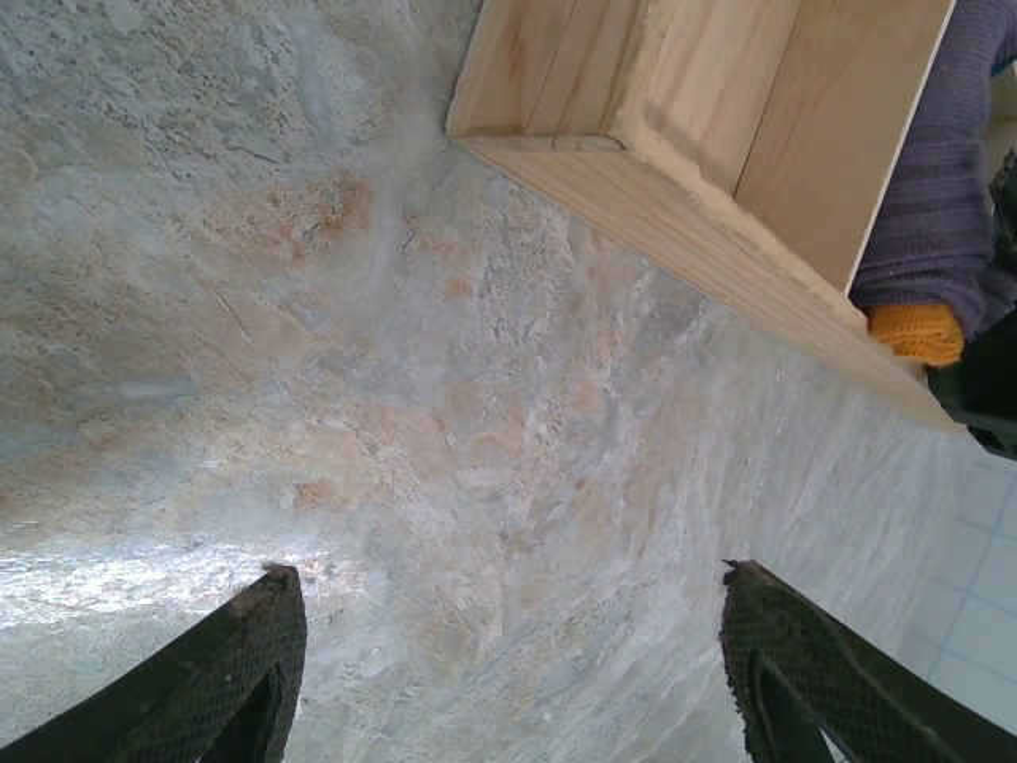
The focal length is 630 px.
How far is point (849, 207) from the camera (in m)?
0.18
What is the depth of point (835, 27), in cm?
19.2
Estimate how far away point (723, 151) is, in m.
0.20
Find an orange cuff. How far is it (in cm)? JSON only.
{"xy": [924, 333], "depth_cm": 19.0}
